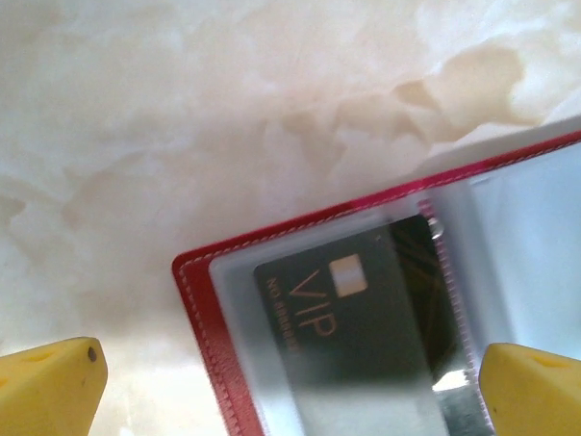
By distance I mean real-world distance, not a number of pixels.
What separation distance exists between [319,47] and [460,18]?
0.143 feet

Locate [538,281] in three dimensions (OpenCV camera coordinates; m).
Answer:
(0.077, 0.020, 0.116)

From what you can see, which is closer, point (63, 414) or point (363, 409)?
point (63, 414)

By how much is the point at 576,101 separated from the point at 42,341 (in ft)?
0.610

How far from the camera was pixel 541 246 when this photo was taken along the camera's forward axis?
0.116m

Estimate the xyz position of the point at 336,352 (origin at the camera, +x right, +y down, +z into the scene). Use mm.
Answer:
(14, 42, 117)

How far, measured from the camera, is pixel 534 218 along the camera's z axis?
116 mm

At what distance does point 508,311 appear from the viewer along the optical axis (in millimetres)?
118

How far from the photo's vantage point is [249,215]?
0.390ft

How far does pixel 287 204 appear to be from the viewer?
0.389 feet

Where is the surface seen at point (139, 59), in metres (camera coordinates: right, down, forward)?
(-0.046, -0.048, 0.115)

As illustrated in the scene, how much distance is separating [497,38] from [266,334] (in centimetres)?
11.5

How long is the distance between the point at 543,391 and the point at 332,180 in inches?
2.90

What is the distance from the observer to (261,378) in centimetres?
12.2

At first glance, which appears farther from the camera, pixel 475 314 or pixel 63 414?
pixel 475 314

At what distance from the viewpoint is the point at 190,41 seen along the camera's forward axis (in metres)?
0.115

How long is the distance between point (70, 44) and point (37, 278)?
7.4 centimetres

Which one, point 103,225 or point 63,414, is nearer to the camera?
point 63,414

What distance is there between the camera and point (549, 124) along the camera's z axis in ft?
0.383

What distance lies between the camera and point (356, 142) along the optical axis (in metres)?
0.117

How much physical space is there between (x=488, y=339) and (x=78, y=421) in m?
0.116
